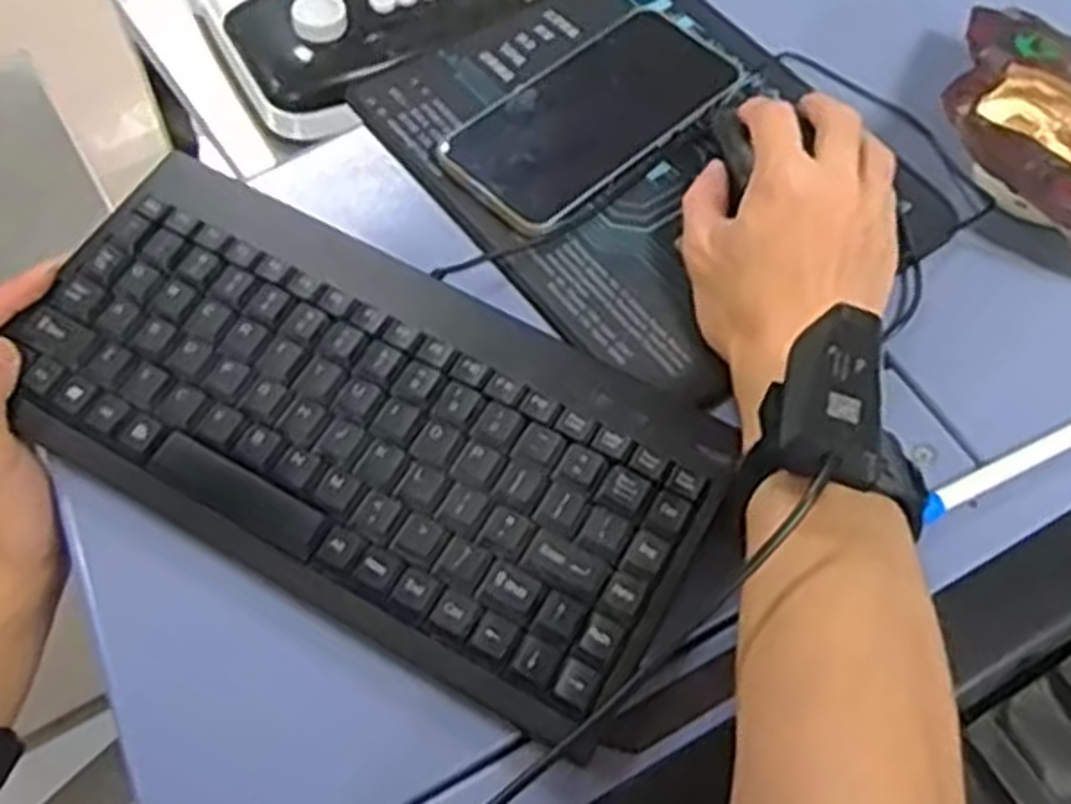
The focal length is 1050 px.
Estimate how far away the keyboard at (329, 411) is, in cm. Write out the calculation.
Edge pixels: (66, 261), (703, 621)
Real size parallel to the image plane ~ 29.5 cm
Apparent size = sqrt((703 - 66)**2 + (621 - 261)**2) = 732 px
Distance from the camera = focal length * real size / apparent size = 1050 * 29.5 / 732 = 42.3 cm
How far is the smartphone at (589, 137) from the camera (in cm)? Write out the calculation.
Edge pixels: (480, 203), (695, 36)
Real size parallel to the image plane ~ 13.9 cm
Apparent size = sqrt((695 - 480)**2 + (203 - 36)**2) = 272 px
Distance from the camera = focal length * real size / apparent size = 1050 * 13.9 / 272 = 53.7 cm
